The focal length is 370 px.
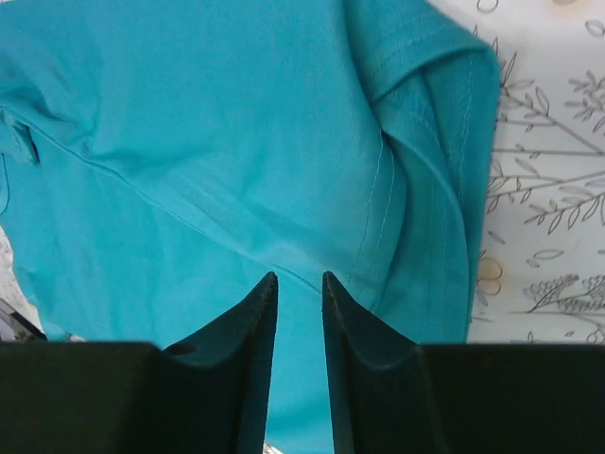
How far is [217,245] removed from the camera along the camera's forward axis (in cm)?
24.1

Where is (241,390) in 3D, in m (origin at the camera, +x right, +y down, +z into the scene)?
(-0.011, 0.030, 0.069)

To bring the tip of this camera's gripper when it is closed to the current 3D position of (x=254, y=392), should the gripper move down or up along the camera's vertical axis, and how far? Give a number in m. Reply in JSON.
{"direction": "down", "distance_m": 0.018}

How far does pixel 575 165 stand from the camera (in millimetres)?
123

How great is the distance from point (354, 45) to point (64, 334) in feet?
1.496

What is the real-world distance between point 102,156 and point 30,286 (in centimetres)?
27.0

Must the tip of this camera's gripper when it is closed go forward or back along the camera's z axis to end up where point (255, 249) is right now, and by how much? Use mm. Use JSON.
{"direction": "forward", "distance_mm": 54}

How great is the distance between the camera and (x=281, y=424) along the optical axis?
0.250 m

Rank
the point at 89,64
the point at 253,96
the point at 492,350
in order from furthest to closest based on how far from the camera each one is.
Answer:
the point at 89,64, the point at 253,96, the point at 492,350

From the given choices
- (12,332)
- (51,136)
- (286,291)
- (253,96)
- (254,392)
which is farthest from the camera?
(12,332)

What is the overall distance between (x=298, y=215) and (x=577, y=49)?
123mm

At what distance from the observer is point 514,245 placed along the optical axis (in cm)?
14.2

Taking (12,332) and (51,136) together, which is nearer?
(51,136)

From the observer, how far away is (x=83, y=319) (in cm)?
37.3

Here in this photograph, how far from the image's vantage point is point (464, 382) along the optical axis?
3.2 centimetres

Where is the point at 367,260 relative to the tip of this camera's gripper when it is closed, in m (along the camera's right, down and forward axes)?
(0.030, -0.006, 0.014)

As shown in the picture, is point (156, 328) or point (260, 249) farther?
point (156, 328)

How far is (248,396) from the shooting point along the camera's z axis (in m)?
0.076

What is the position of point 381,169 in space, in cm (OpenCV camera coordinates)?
(3.1, -2.4, 14.5)

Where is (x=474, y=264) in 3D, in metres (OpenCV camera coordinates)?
(0.070, 0.014, 0.151)

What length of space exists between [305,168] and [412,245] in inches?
2.33

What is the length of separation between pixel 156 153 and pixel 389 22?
16.8 centimetres

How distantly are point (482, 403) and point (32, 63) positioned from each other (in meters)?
0.376

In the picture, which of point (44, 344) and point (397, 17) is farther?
point (397, 17)

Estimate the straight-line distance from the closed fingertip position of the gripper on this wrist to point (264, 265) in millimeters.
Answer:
75

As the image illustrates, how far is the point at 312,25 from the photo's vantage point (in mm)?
148

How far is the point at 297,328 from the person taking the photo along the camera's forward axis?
0.221 meters
